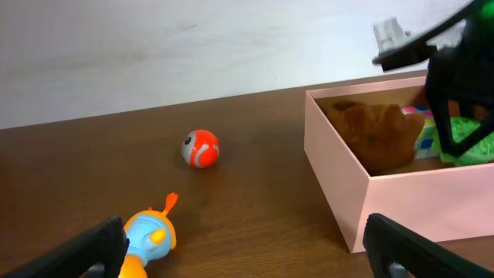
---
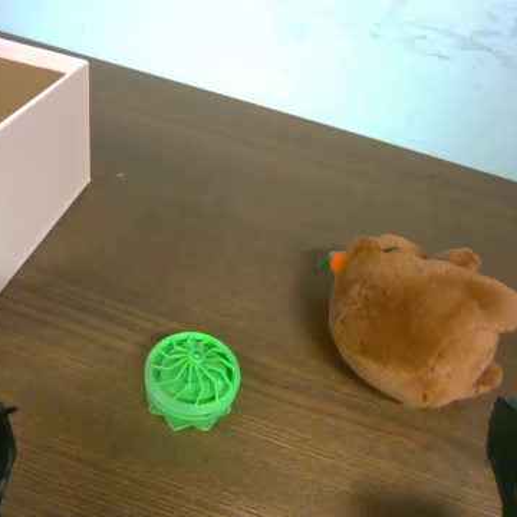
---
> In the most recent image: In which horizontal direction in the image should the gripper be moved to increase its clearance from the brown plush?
left
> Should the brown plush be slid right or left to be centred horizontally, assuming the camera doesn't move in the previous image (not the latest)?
left
